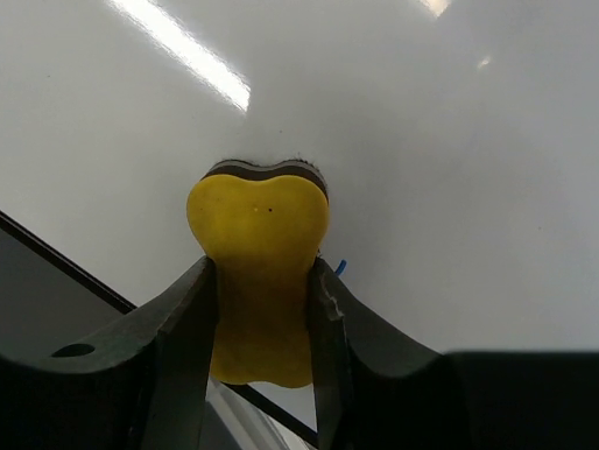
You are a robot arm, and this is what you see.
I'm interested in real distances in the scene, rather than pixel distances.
Between the spot at (x=203, y=65) and the spot at (x=70, y=114), how far is it? Tell me briefly. The distance is about 2 inches.
Where in the image can you see a yellow bone-shaped eraser? (x=258, y=247)
